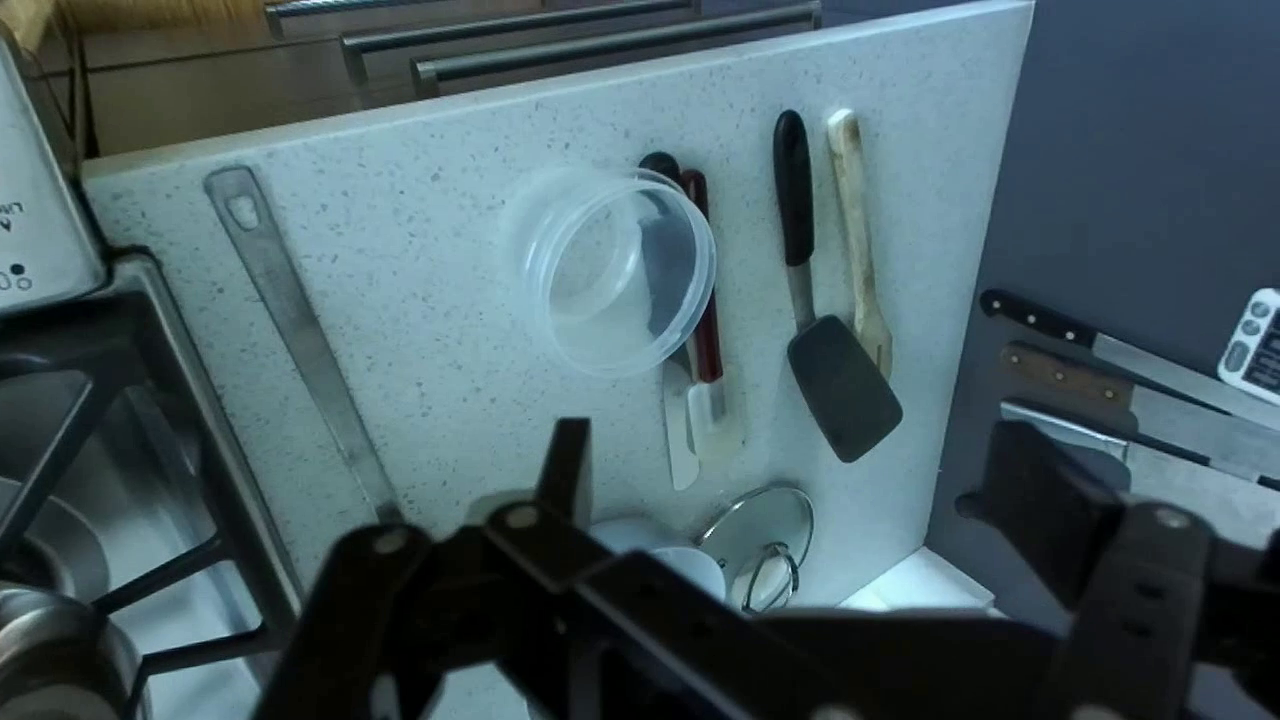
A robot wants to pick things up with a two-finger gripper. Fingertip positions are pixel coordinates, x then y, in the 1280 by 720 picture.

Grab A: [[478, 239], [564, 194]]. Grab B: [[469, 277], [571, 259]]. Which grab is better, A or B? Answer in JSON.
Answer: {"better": "B", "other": "finger_hits_object"}

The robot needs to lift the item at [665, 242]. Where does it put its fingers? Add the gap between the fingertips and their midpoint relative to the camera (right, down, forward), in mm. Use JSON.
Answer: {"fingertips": [[548, 366], [574, 321]], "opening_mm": 30, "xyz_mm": [-48, -10, 415]}

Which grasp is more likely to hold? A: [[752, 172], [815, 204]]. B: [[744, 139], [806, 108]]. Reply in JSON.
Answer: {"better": "A", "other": "off_balance"}

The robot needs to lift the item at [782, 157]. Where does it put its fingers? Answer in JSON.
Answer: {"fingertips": [[758, 229], [819, 180]]}

